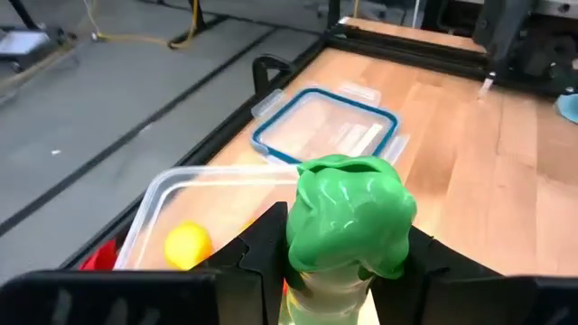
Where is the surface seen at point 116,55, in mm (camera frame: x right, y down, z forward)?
(-1509, -948, 2500)

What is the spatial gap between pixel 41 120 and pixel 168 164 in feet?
3.46

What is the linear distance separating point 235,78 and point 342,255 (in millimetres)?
2270

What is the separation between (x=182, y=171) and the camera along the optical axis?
293mm

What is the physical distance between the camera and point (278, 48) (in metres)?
2.52

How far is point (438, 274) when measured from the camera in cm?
5.8

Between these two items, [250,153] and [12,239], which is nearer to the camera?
[250,153]

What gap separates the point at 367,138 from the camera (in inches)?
16.01

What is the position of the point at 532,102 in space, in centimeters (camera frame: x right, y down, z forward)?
(39.1, -10.2, 47.0)

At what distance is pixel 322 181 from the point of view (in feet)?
0.24

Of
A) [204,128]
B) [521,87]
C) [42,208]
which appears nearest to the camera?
[521,87]

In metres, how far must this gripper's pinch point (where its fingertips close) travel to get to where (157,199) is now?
0.21

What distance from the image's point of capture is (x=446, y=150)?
400mm

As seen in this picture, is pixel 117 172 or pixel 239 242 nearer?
pixel 239 242

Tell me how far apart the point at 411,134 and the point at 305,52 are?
27.5 centimetres

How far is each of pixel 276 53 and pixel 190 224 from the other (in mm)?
2383

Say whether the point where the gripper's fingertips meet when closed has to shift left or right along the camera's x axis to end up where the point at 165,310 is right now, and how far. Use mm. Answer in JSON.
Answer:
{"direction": "left", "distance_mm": 26}

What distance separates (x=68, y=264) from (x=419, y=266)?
0.33 metres

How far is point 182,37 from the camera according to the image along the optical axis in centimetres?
269.1

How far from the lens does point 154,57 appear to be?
96.67 inches

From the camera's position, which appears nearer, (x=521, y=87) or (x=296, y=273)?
(x=296, y=273)

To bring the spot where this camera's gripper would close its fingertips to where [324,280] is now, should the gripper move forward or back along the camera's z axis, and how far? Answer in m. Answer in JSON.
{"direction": "back", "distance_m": 0.032}

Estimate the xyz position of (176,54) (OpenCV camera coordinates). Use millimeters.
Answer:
(-985, -947, 2485)

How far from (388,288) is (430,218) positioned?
0.939 feet

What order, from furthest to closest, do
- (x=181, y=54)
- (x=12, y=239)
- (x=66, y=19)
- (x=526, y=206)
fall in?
1. (x=66, y=19)
2. (x=181, y=54)
3. (x=12, y=239)
4. (x=526, y=206)

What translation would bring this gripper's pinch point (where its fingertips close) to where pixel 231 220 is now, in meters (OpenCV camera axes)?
(-0.077, 0.043, 0.218)

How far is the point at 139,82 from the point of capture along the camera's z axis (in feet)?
7.16
